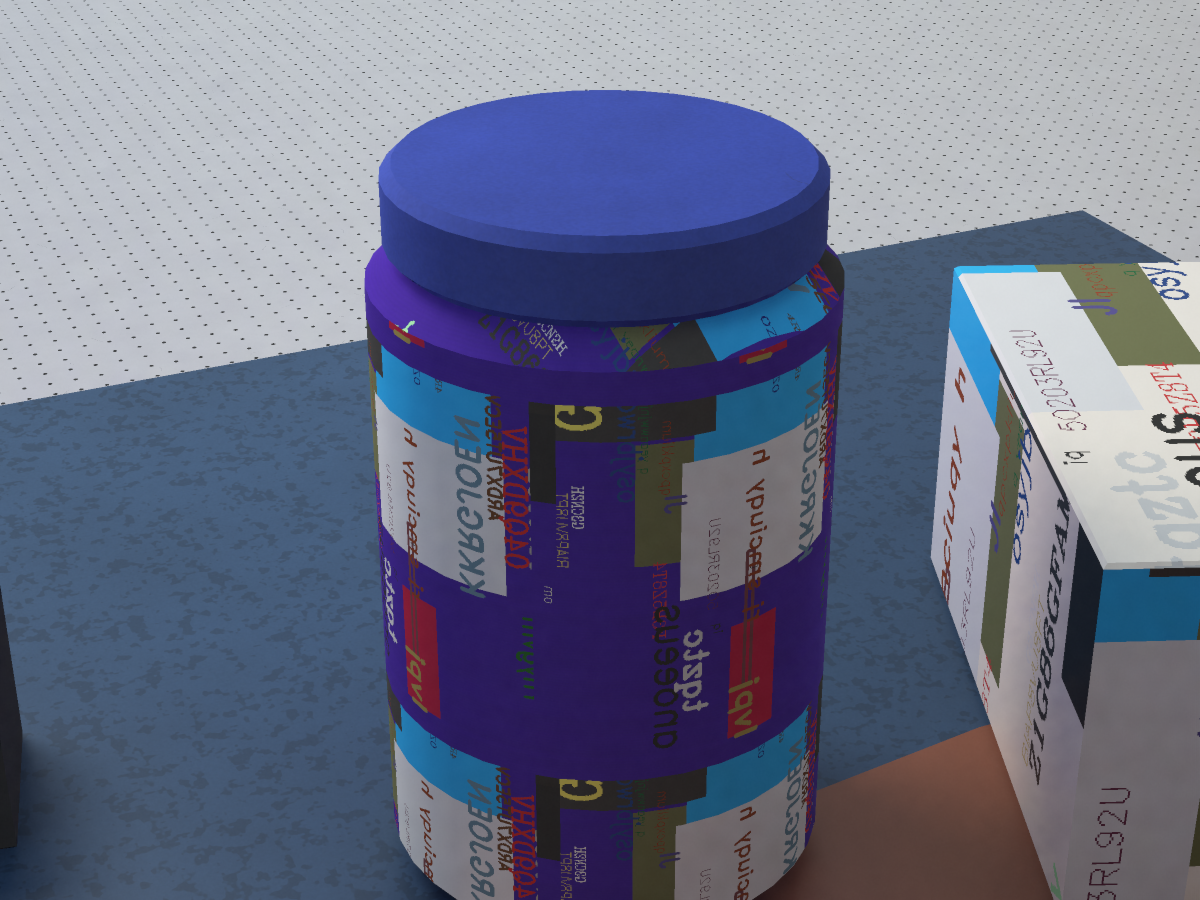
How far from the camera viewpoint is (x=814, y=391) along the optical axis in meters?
0.345

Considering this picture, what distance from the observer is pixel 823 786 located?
0.422 m

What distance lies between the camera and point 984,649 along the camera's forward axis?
443mm

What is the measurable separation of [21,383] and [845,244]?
1.071 metres

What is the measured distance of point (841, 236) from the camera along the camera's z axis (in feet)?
9.335

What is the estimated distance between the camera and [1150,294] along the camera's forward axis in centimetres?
45.0

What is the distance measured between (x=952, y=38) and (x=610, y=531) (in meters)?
3.444

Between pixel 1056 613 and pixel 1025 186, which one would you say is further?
pixel 1025 186

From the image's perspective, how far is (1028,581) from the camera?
0.403 metres

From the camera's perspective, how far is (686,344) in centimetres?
32.6

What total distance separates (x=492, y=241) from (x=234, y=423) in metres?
0.256

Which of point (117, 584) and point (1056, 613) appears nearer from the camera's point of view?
point (1056, 613)

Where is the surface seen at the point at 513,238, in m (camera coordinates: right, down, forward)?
(-0.013, -0.032, 0.320)

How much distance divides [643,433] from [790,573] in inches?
1.73

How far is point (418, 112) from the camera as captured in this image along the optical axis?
3305 millimetres

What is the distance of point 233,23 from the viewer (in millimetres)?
3737

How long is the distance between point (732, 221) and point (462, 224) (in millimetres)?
41

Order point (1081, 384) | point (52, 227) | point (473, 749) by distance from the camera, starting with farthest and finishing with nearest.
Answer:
point (52, 227) > point (1081, 384) > point (473, 749)

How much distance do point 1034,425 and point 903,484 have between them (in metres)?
0.136

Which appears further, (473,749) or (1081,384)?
(1081,384)

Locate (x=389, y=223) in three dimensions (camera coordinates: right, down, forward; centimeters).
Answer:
(-3.3, -3.6, 34.0)

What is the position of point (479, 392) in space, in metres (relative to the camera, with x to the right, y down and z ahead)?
(-0.019, -0.009, 0.330)

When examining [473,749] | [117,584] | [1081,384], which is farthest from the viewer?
[117,584]
